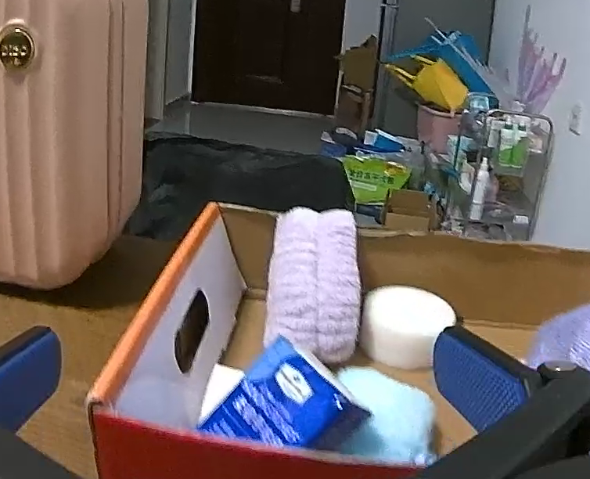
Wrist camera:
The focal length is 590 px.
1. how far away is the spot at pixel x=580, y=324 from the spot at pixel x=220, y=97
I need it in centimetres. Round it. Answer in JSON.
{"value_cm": 466}
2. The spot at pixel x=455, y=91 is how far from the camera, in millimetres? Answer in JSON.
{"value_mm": 2346}
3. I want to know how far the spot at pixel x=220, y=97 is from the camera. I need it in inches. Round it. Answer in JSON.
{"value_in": 185}
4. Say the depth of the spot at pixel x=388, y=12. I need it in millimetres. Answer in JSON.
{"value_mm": 2663}
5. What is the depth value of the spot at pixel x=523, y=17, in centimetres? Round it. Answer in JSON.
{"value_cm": 218}
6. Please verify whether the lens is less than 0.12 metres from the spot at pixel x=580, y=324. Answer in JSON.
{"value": false}
